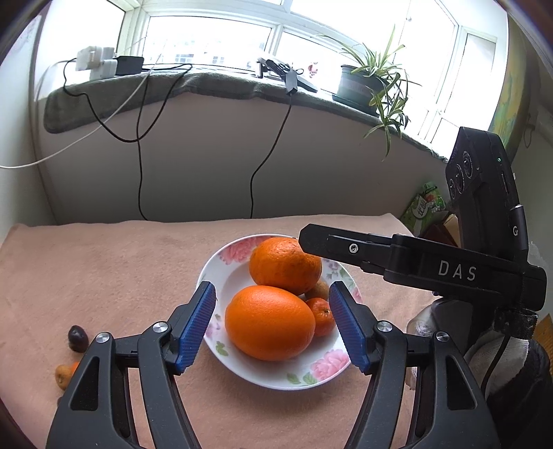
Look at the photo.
**Question:** What's the distance from my viewpoint to the point at (x=343, y=113)?
**Answer:** Approximately 39.9 cm.

**Question:** Report the point-to-point distance between the point at (x=343, y=113) and the point at (x=271, y=300).
**Answer:** Estimated: 42.3 cm.

**Question:** Could you work out the distance between the point at (x=192, y=188) and the point at (x=322, y=382)?
**Answer:** Around 39.0 cm, point to point.

**Question:** What depth does the camera see the point at (x=193, y=395) at?
**Answer:** Looks like 13.4 cm.

**Question:** Tell me: the point at (x=382, y=326) or the point at (x=214, y=89), which is nearer the camera?
**Answer:** The point at (x=382, y=326) is the nearer one.

**Question:** Depth reading at the point at (x=271, y=300)?
**Answer:** About 15.8 cm from the camera.

